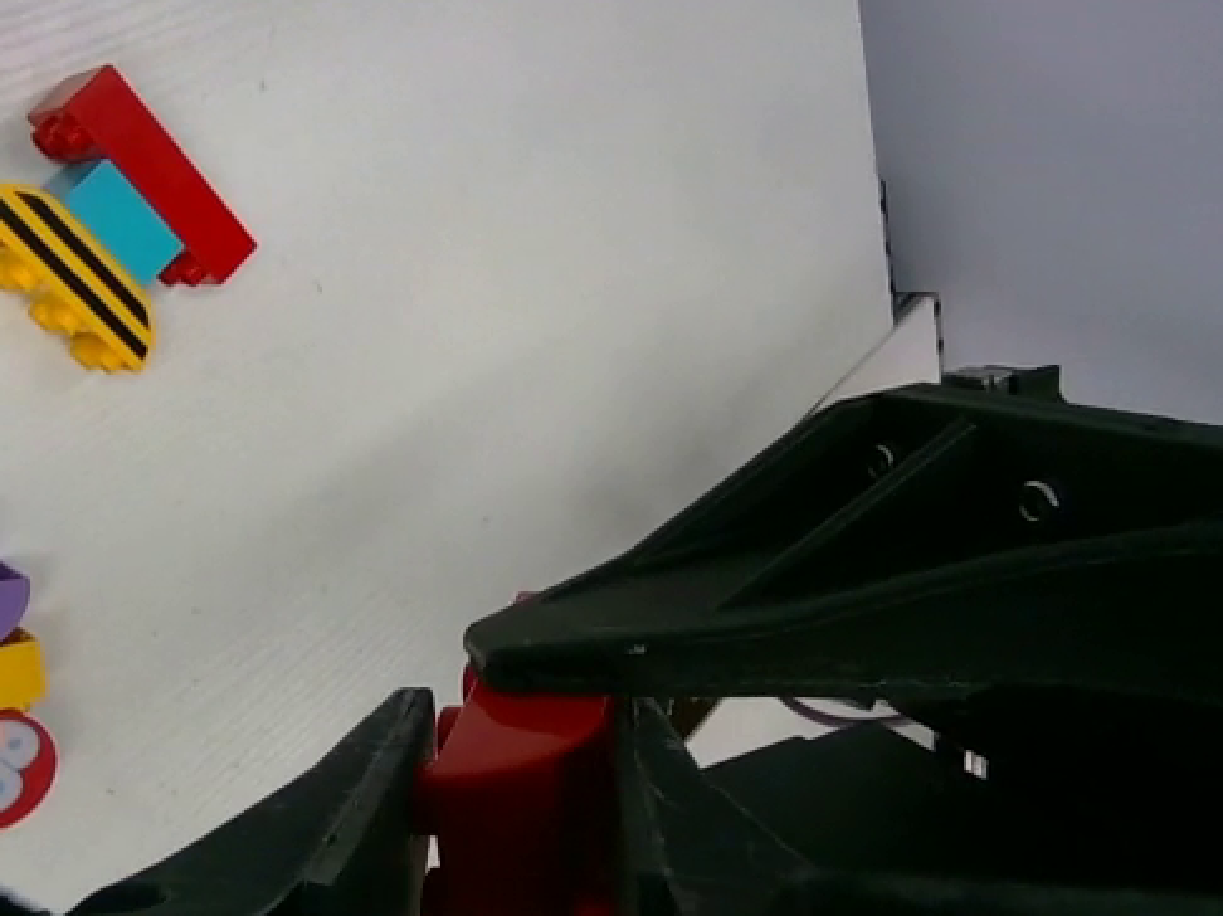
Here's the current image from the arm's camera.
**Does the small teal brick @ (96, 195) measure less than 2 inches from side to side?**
Yes.

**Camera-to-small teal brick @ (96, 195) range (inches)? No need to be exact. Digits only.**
11

